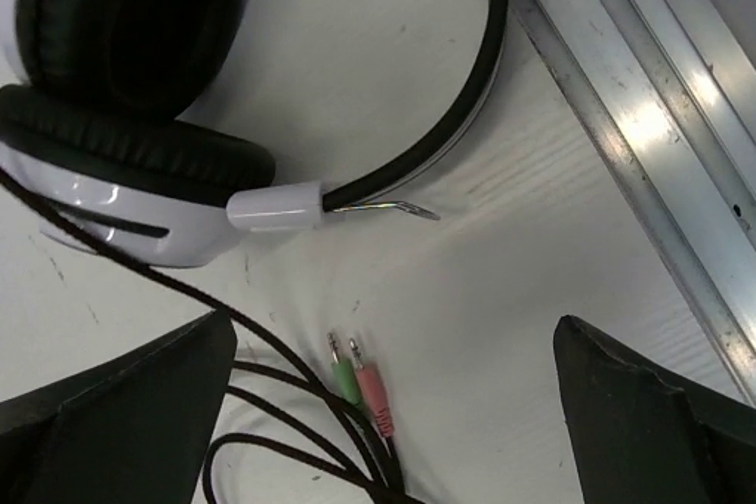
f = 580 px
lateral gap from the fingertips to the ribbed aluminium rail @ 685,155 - 10.6cm right
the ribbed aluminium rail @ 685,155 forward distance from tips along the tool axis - 8.8cm
